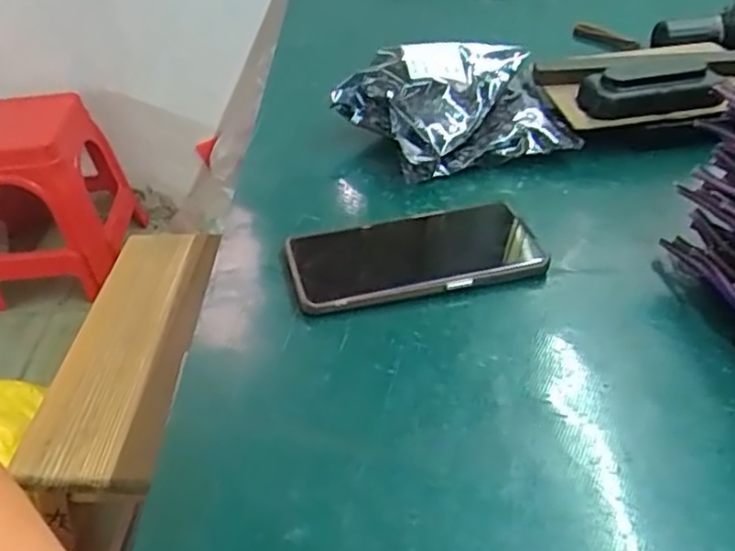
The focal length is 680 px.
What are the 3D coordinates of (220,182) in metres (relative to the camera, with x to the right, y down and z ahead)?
(-0.304, -0.191, 1.389)

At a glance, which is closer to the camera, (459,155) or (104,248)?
(459,155)

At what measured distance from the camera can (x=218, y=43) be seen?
51.38 inches

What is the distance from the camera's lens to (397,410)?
36.2cm

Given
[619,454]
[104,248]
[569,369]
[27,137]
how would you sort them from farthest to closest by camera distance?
[104,248], [27,137], [569,369], [619,454]

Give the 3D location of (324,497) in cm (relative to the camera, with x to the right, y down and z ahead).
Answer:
(-2.1, 10.5, 32.2)

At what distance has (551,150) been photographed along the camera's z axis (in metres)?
0.532

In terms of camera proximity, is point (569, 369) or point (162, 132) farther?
point (162, 132)

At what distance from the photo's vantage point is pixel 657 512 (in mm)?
318

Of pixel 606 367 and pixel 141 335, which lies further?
pixel 141 335

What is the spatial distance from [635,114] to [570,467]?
12.13 inches

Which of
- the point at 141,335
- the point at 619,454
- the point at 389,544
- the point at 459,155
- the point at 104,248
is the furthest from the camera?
the point at 104,248

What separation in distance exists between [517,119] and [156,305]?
44.9 cm

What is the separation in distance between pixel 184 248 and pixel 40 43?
0.907 meters

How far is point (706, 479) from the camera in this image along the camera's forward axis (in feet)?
1.083

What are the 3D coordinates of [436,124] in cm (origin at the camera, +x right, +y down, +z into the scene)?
(5.2, -11.4, 52.2)

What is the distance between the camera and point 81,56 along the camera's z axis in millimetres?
1436

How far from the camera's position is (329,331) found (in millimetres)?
409

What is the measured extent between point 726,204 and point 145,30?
1.220 meters

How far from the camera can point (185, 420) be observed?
1.148 feet

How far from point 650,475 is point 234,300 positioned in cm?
25.1

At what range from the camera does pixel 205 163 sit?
5.160ft

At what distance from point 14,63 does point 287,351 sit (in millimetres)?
1407
